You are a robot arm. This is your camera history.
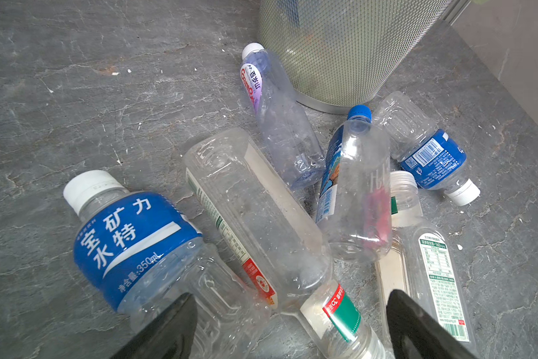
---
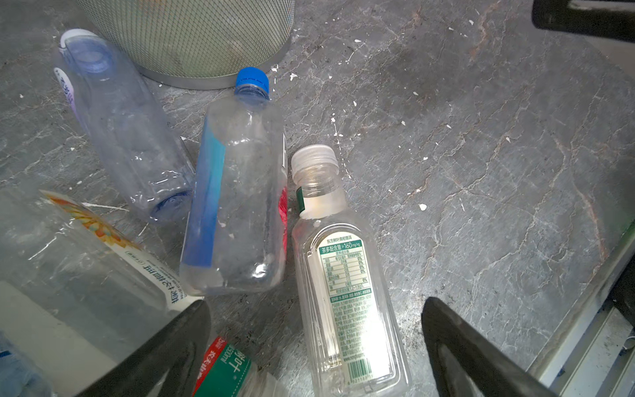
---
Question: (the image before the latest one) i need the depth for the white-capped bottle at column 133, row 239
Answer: about 12.9 centimetres

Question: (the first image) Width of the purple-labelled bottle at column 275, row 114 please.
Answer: about 5.1 centimetres

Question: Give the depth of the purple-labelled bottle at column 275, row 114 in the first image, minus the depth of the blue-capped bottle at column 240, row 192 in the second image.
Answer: 7.9 centimetres

